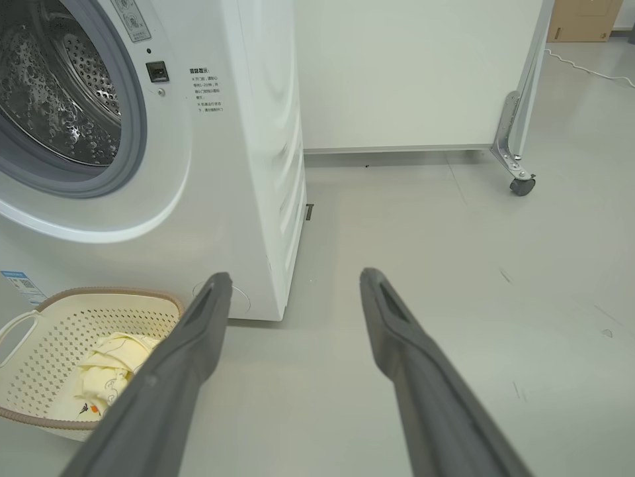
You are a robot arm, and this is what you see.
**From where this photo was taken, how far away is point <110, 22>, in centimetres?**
roughly 31.9 cm

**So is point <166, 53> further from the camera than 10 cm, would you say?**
yes

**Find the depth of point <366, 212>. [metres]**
roughly 0.906 m

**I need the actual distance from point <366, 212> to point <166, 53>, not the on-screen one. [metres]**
roughly 0.655 m

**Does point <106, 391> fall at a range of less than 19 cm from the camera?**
no

